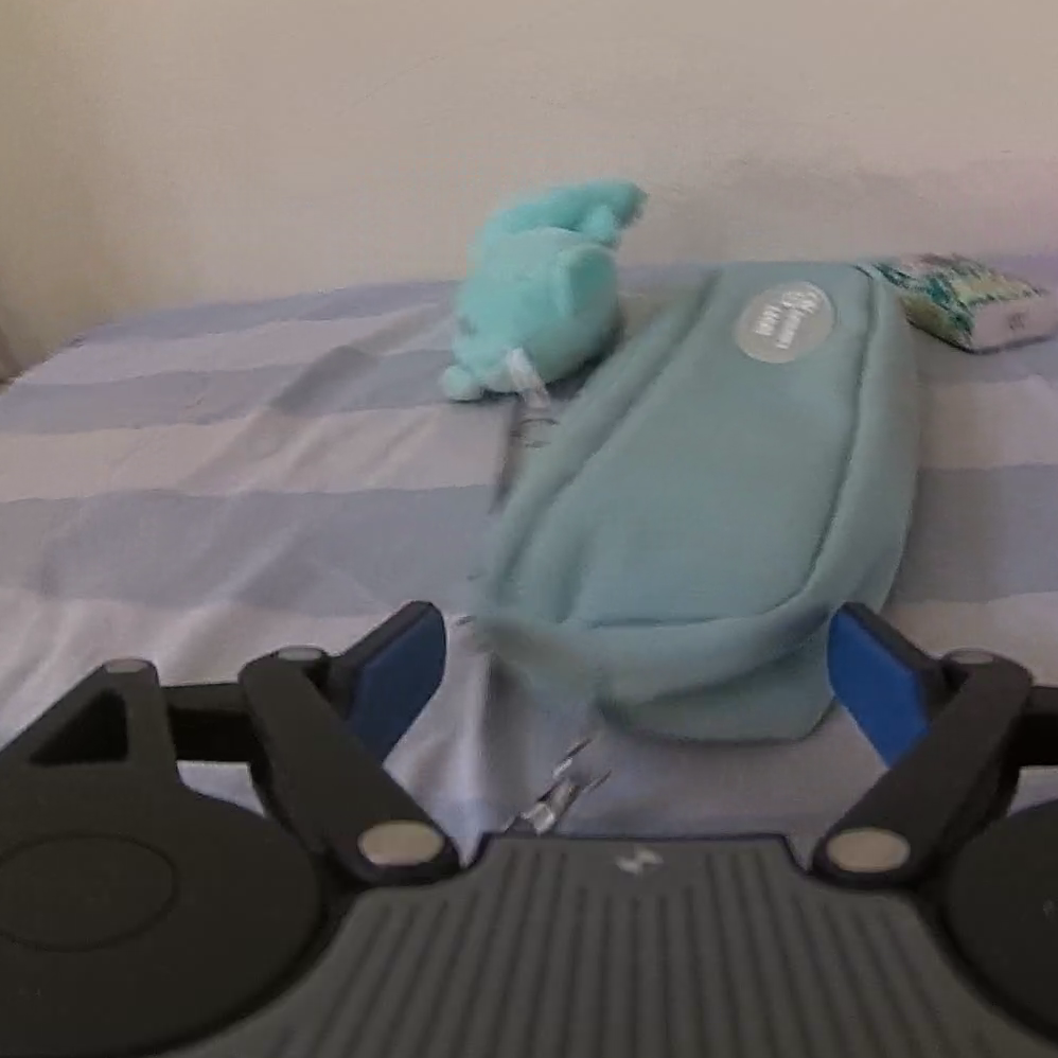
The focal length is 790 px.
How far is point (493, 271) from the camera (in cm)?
29.3
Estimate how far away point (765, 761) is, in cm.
15.7
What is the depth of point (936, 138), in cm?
41.5
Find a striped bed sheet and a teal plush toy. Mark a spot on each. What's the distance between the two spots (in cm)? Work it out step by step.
Striped bed sheet: at (196, 490), depth ≈ 27.0 cm
Teal plush toy: at (538, 288), depth ≈ 27.8 cm
Difference across the image ≈ 15.2 cm
Depth difference = 27.8 − 27.0 = 0.8 cm
Straight-line distance = √(difference across the image² + depth difference²) = √(15.2² + 0.8²) = 15.2 cm
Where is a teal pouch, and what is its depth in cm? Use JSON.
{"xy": [720, 490], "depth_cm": 18.8}
